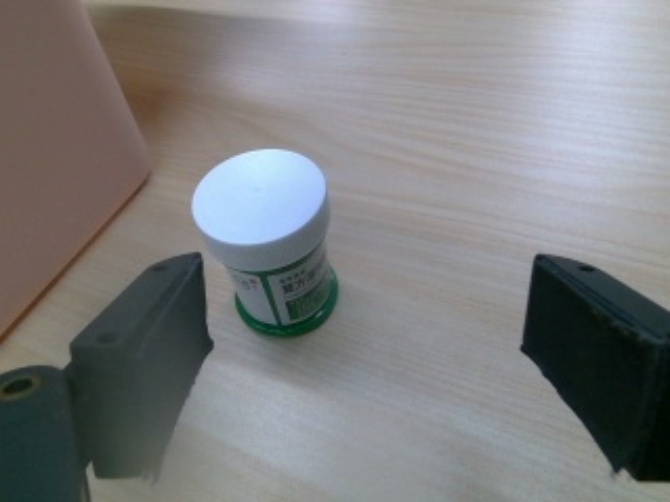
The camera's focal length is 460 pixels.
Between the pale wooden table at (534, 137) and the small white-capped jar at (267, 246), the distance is 0.161 m.
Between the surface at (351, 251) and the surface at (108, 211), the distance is 0.113 m.
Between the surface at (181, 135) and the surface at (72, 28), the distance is 0.084 m.
